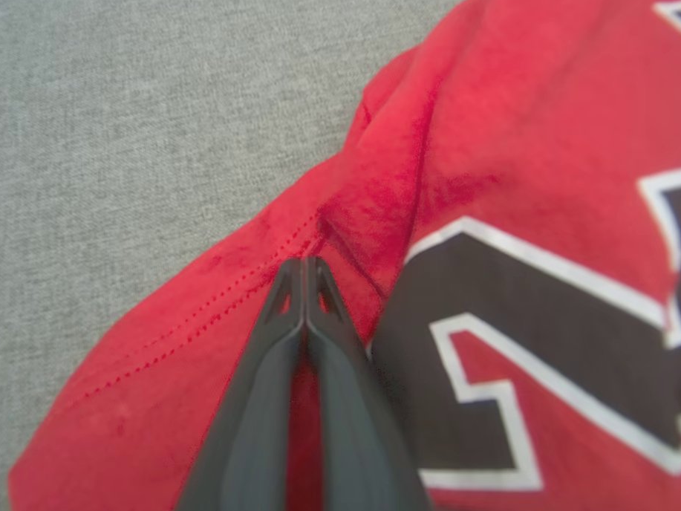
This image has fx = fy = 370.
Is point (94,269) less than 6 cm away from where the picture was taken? No
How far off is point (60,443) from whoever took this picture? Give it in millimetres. 79 mm
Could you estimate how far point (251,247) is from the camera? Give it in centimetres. 9.8 cm
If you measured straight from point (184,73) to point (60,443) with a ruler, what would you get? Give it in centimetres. 11.5 cm
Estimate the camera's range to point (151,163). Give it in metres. 0.104 m
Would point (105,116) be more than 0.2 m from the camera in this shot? No
